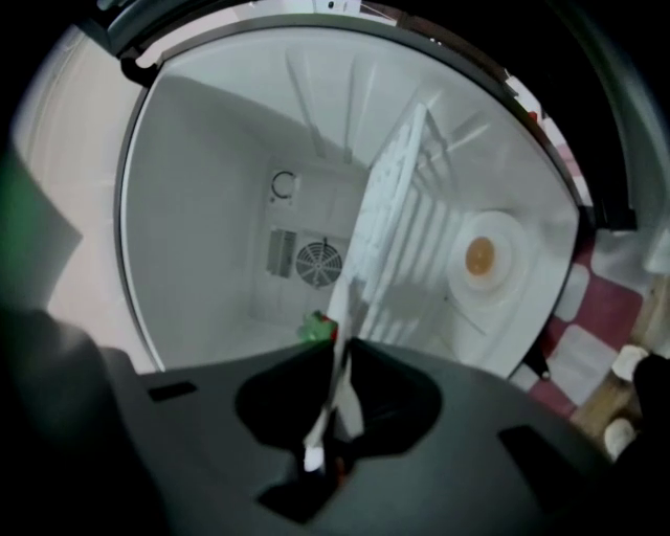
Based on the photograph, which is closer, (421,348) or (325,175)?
(325,175)

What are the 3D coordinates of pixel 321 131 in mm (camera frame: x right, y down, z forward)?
(-16, -141, 138)

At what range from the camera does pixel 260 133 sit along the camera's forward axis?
15.3cm

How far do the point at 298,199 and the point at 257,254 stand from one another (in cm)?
12.9

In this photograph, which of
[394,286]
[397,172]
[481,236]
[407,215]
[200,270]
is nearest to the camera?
[397,172]

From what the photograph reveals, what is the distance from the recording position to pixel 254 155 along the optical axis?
19.2 centimetres

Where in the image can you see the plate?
[342, 326]

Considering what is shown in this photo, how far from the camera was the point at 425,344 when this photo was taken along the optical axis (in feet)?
0.915

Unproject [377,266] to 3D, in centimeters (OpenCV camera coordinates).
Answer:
(3.0, 0.2, 11.3)

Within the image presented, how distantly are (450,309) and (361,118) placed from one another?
1.014 feet

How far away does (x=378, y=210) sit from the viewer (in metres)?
0.135

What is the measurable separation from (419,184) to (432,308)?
9.36 inches

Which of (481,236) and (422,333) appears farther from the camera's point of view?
(422,333)

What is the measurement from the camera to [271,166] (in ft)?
0.763

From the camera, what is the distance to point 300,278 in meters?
0.289

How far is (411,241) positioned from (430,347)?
211 millimetres

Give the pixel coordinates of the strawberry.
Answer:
[316, 330]

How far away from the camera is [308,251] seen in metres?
0.269

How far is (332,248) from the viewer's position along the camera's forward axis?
0.267 metres
